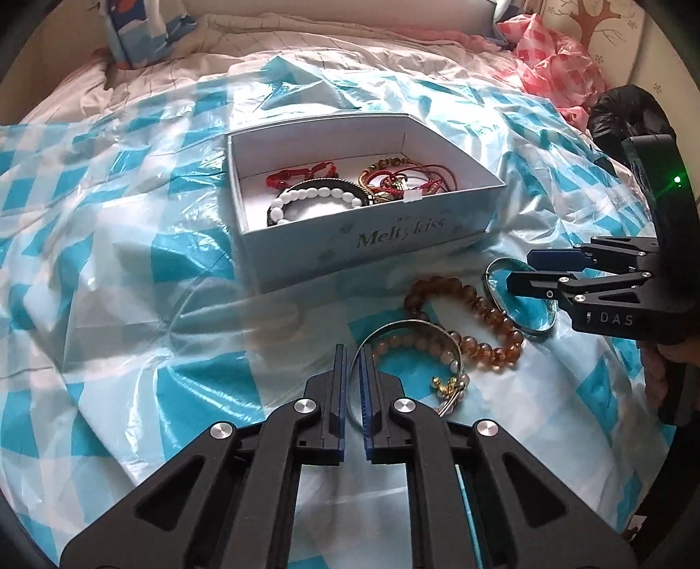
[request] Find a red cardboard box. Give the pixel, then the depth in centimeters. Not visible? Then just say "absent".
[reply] absent
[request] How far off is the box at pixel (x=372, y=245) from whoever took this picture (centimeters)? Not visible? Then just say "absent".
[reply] 15.3
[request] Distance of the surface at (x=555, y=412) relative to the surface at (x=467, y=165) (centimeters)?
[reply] 19.5
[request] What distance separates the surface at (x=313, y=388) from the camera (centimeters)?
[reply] 9.2
